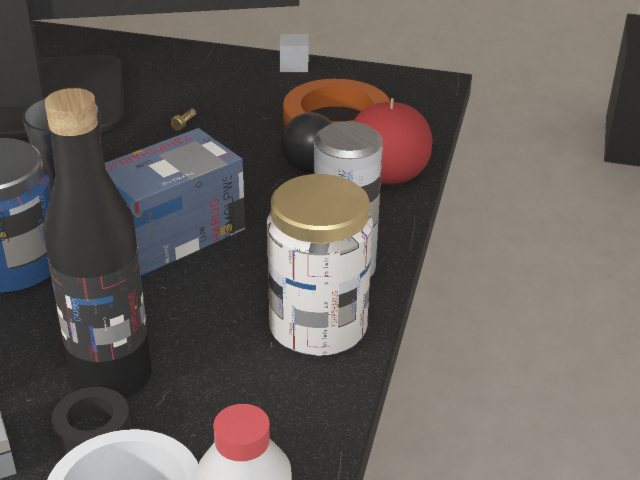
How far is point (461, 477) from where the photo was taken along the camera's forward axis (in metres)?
1.747

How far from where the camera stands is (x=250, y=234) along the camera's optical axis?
2.955ft

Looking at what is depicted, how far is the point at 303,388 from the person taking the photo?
0.745 metres

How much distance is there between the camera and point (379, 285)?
0.844 m

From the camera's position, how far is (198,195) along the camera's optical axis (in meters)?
0.849

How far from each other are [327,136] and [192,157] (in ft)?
0.467

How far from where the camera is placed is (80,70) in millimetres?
1133

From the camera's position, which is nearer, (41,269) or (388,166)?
(41,269)

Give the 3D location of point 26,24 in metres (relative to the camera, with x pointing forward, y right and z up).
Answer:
(1.014, -0.295, 0.217)

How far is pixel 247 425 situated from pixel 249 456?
0.016 metres

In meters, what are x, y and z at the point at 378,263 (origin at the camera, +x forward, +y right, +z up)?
(0.868, 0.050, -0.020)

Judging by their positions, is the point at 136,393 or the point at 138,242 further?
the point at 138,242

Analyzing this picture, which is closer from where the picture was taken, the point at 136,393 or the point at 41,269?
the point at 136,393

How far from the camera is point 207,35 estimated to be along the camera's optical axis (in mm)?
3175

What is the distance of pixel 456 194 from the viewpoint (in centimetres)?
246.2

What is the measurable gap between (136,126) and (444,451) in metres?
0.983

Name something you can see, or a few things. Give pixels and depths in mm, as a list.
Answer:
- block (293, 52): 1143 mm
- bottle (93, 255): 654 mm

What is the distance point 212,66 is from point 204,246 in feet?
1.155
